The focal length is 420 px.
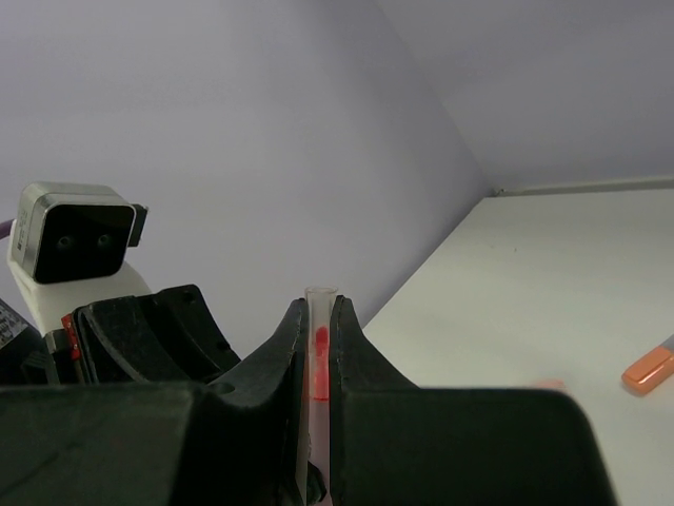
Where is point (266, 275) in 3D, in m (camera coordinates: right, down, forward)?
(-0.121, 0.033, 0.699)

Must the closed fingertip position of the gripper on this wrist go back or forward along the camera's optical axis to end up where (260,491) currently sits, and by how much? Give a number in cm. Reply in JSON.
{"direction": "back", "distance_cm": 9.4}

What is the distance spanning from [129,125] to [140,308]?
0.50 m

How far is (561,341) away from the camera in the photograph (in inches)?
18.02

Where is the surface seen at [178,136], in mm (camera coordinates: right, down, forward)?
(-242, -180, 624)

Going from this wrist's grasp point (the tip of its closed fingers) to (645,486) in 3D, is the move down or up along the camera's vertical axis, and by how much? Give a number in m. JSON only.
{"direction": "down", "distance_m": 0.155}

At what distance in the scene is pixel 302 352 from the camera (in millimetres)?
97

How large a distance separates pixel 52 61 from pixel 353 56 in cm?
45.0

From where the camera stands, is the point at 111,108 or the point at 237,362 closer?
the point at 237,362

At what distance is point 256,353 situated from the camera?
3.78 inches

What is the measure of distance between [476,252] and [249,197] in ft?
1.28

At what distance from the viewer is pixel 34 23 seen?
1.766 feet

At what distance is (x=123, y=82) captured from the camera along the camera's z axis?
1.923 ft

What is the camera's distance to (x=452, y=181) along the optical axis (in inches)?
32.39

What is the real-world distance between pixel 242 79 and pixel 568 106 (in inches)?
19.59

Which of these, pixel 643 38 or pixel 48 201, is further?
pixel 643 38

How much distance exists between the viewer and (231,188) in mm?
662

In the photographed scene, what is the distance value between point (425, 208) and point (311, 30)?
1.226 ft

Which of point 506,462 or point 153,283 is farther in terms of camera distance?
point 153,283

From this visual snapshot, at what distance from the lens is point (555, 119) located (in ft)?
2.12

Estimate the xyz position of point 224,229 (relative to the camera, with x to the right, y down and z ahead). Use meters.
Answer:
(-0.182, -0.043, 0.665)

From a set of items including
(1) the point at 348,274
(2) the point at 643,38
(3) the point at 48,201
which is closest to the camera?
(3) the point at 48,201

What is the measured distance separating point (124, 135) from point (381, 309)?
50.1cm

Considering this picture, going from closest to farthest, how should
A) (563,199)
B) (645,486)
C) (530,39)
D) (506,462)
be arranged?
(506,462)
(645,486)
(530,39)
(563,199)

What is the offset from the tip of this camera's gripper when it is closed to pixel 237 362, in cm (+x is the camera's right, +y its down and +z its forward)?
(-4.4, 3.2, 5.3)

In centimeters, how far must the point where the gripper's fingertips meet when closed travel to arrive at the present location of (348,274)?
60.7

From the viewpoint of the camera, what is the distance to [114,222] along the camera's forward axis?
204mm
